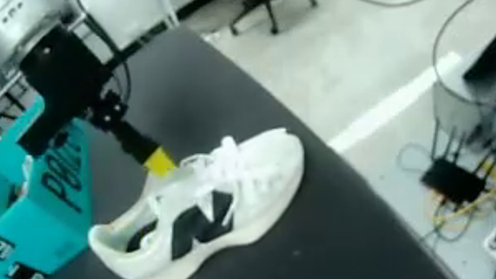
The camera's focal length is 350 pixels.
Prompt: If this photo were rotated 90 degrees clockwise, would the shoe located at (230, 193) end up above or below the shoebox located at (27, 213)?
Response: Below

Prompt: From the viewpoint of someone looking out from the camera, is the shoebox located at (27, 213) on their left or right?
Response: Left

